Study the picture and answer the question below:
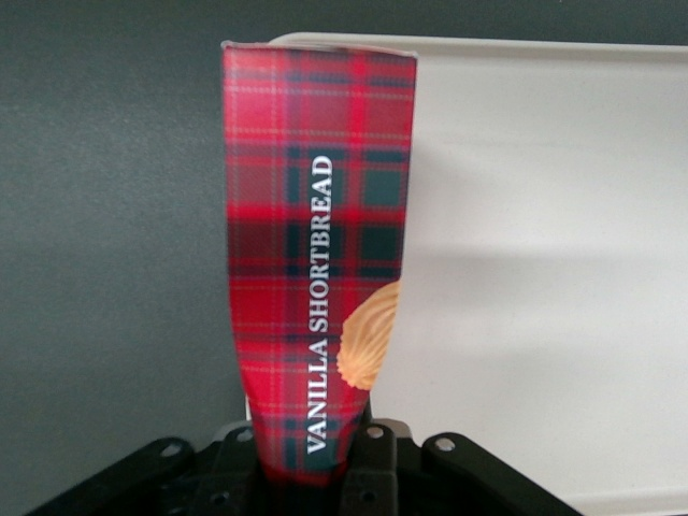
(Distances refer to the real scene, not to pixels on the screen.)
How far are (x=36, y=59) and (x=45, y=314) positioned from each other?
0.122 m

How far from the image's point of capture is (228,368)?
0.731ft

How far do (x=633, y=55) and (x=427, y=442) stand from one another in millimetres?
235

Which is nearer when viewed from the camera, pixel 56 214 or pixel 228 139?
pixel 228 139

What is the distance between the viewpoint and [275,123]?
0.249 ft

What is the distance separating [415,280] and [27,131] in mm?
205

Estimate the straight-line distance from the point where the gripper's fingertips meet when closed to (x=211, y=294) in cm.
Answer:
8.7

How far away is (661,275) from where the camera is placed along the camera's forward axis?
0.241 m

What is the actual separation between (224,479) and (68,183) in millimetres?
180

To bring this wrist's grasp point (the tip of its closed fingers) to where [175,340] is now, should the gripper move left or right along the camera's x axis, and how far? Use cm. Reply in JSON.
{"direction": "left", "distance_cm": 7.8}

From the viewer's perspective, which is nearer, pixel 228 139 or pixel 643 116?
pixel 228 139

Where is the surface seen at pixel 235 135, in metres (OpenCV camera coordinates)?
(-0.021, -0.024, 0.077)

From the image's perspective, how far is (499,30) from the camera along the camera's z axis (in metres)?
0.215

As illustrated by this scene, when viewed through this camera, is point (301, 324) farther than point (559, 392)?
No

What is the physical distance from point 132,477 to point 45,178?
0.169 metres

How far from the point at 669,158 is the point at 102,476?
0.968ft

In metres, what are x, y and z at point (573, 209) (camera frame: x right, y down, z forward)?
(0.126, -0.030, 0.231)

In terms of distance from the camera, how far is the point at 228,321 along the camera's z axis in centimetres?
22.0

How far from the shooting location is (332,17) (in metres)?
0.206

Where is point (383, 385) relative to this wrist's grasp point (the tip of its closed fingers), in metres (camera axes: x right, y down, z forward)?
(0.032, 0.014, 0.065)

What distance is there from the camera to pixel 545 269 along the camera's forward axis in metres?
0.234

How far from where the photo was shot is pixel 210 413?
22.5 centimetres

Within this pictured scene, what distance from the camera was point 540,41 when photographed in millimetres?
217

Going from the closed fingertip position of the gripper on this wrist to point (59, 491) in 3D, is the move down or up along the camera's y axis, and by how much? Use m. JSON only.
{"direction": "down", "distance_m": 0.070}

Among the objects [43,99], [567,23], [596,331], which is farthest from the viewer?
[596,331]

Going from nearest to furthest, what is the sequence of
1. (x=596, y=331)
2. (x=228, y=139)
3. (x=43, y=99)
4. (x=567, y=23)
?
(x=228, y=139)
(x=43, y=99)
(x=567, y=23)
(x=596, y=331)

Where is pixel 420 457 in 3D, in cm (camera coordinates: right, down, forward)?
(2.0, 5.2, 11.1)
